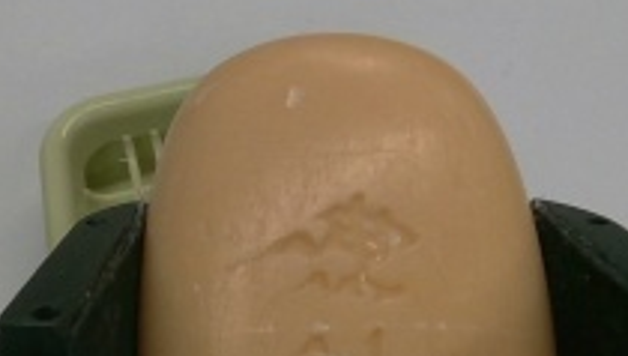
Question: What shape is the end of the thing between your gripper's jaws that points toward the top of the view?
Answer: Rounded

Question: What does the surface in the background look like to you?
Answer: Plain and light grey

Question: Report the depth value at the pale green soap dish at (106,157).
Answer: Looks like 19.7 cm.

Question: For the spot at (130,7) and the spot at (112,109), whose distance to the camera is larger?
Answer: The spot at (130,7) is farther.

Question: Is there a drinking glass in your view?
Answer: No

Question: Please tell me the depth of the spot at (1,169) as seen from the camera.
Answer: It's 21.7 cm away.

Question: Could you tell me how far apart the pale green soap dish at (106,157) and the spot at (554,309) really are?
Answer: Close to 14.7 cm.

